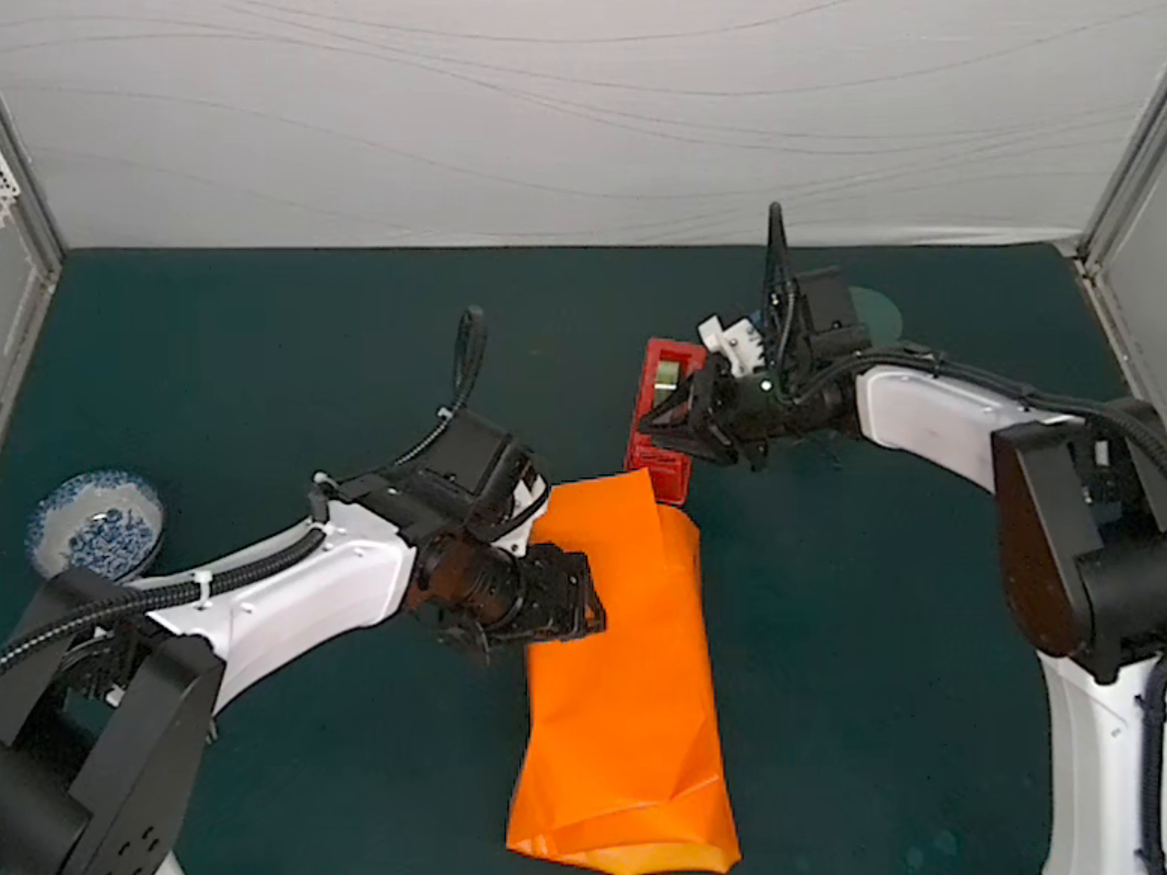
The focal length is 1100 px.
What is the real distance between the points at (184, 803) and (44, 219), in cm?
89.9
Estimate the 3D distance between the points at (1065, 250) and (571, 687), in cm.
83.0
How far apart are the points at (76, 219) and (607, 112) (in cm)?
60.8
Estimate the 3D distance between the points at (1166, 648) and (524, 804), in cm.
44.3
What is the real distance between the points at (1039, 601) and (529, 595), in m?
0.35
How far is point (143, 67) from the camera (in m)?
1.08
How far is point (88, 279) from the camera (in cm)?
123.0
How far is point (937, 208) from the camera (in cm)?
124.5
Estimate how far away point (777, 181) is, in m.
1.22
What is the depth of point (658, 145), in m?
1.19
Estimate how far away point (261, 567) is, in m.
0.55
